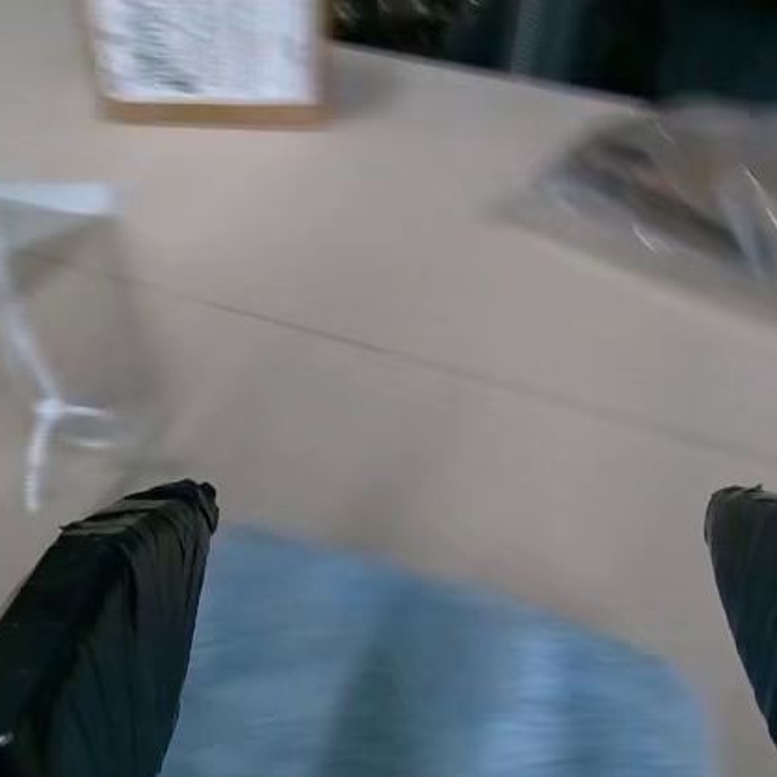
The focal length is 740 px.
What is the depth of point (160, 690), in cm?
8.0
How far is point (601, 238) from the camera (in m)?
0.406
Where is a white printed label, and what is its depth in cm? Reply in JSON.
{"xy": [166, 51], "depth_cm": 43.1}
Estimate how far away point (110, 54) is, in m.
0.429
